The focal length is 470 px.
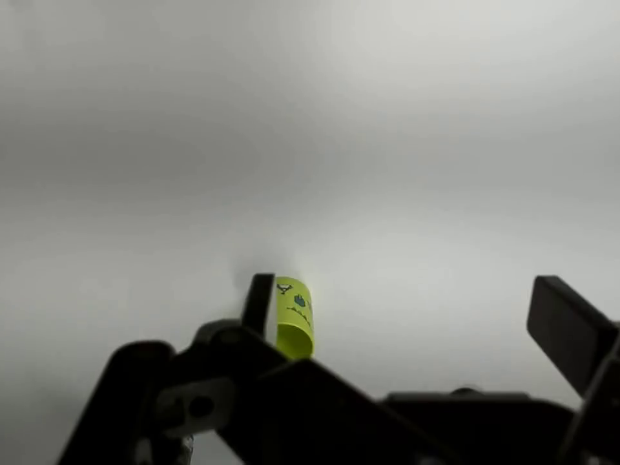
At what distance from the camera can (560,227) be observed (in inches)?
24.76

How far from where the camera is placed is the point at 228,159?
1.831ft

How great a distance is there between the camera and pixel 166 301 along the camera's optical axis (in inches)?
26.19

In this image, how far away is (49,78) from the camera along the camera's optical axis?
0.50 meters

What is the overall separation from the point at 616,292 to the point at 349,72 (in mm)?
523

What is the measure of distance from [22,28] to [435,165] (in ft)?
1.52

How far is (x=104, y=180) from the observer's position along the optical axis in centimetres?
56.5

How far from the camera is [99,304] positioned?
66.4 centimetres

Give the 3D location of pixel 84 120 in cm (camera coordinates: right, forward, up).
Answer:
(-24.7, 52.6, 12.3)

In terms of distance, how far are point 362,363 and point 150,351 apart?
0.68m

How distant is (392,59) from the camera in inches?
19.89

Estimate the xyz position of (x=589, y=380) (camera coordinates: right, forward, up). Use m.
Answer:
(0.076, 0.127, -0.040)

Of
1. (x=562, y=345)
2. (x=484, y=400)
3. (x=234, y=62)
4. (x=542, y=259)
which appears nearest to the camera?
(x=484, y=400)

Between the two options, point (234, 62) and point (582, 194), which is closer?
point (234, 62)

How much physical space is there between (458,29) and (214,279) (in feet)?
1.40

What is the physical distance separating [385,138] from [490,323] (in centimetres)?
35.2

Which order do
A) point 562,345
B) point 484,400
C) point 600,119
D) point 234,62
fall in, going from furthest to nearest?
point 600,119
point 234,62
point 562,345
point 484,400

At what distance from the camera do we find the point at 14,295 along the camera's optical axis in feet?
2.13

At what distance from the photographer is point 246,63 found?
0.50 meters

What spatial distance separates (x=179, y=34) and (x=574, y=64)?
0.42 m

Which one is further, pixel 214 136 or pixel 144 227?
pixel 144 227

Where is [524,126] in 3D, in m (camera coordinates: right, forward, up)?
(0.252, 0.552, 0.124)
